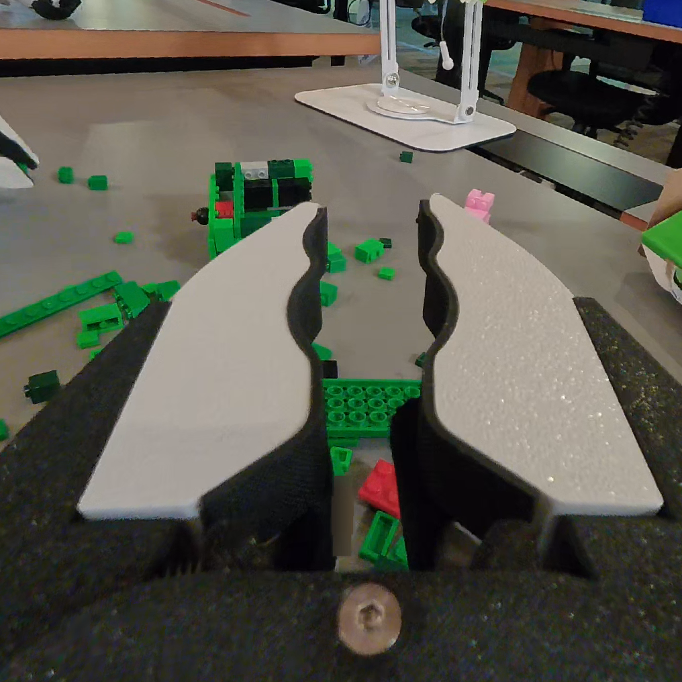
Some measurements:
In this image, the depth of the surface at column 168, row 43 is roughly 632 mm.
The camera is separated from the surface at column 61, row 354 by 247 mm.
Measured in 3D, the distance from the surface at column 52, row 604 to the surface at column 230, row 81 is 689 mm.
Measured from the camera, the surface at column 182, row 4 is 841 mm away.
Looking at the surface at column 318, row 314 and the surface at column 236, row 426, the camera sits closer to the surface at column 236, row 426.
